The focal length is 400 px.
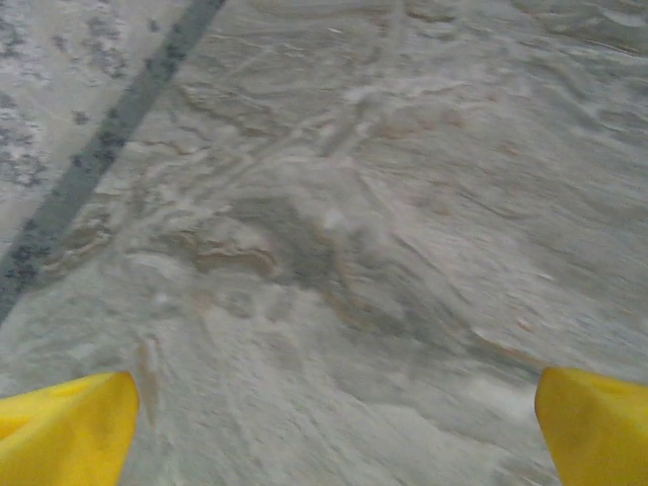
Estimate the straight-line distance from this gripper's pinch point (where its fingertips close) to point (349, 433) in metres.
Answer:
0.115

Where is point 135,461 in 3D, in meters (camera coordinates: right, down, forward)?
(-0.099, 0.111, 0.201)

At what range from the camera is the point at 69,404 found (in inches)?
2.90

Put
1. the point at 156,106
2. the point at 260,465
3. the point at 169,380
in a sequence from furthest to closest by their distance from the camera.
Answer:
the point at 156,106 > the point at 169,380 > the point at 260,465

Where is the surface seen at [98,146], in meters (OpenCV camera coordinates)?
(-0.186, -0.079, 0.319)

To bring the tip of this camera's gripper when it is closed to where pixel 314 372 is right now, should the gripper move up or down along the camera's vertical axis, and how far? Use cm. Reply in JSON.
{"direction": "down", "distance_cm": 3.2}

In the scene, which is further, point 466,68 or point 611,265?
point 466,68

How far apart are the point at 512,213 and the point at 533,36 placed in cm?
15.9

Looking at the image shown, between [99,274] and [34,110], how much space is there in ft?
0.425

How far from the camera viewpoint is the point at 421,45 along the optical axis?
0.312 m

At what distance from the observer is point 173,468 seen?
0.646ft

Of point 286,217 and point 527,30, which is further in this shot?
point 527,30

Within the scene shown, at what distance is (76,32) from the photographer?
0.957ft

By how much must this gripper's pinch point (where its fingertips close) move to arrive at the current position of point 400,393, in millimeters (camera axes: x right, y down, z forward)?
(34, 39, 104)

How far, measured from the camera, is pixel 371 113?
0.941ft

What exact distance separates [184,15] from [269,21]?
0.093 m

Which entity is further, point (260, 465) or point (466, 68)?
point (466, 68)

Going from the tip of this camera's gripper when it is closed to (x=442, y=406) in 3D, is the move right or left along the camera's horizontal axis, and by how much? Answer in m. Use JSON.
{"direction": "right", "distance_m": 0.054}

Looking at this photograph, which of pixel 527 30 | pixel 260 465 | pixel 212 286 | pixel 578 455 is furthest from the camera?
pixel 527 30

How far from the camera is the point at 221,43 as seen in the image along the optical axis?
35.5 cm

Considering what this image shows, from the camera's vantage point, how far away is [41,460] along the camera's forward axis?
0.065m

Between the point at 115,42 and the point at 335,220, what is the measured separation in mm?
247

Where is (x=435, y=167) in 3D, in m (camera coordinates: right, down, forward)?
(0.069, -0.049, 0.256)

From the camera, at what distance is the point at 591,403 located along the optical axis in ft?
0.244

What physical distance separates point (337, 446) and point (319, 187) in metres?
0.153

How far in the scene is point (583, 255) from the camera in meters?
0.214

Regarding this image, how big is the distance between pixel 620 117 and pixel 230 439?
0.301 meters
